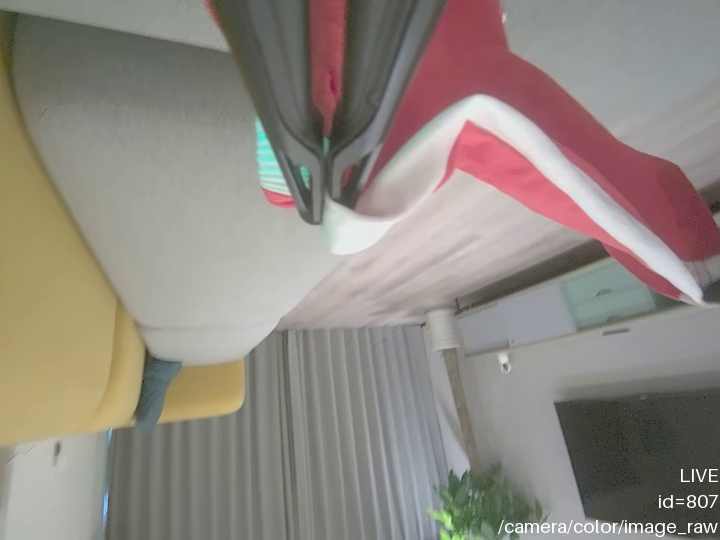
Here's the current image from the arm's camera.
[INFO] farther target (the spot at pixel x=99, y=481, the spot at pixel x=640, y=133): spot at pixel x=99, y=481
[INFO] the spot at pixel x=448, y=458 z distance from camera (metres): 3.87
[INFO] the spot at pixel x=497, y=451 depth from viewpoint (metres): 3.28
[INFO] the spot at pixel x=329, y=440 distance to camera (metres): 3.53
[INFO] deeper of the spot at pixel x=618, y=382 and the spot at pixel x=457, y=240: spot at pixel x=618, y=382
